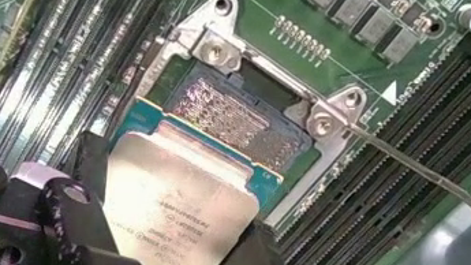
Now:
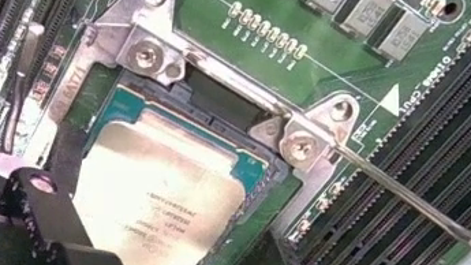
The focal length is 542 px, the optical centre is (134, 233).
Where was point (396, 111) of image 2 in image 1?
[393, 101]
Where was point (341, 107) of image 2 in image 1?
[353, 96]
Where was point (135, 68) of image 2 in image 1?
[206, 60]
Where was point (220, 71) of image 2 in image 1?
[267, 65]
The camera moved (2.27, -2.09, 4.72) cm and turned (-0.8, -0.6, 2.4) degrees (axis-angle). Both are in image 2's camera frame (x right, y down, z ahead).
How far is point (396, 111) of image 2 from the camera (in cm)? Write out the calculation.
Match in image 1: (393, 101)
Lens distortion: small
Corrected for the turn = (393, 101) rotated by (0.8, 0.6, -2.4) degrees = (395, 81)
Parallax in y = 81 - 111 = -30 px
Pixels from centre = 81 - 233 = -152 px
Depth = (focal length * move down - pixels from centre * move ahead) / parallax = (542 * (-2.09) - (-152) * 4.72) / (-30) = (-1132.78 - (-717.44)) / (-30) = -415.34 / (-30) = 13.8 cm
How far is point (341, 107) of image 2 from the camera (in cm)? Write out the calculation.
Match in image 1: (353, 96)
Lens distortion: small
Corrected for the turn = (353, 96) rotated by (0.8, 0.6, -2.4) degrees = (354, 78)
Parallax in y = 78 - 107 = -29 px
Pixels from centre = 78 - 233 = -155 px
Depth = (focal length * move down - pixels from centre * move ahead) / parallax = (542 * (-2.09) - (-155) * 4.72) / (-29) = (-1132.78 - (-731.6)) / (-29) = -401.18 / (-29) = 13.8 cm
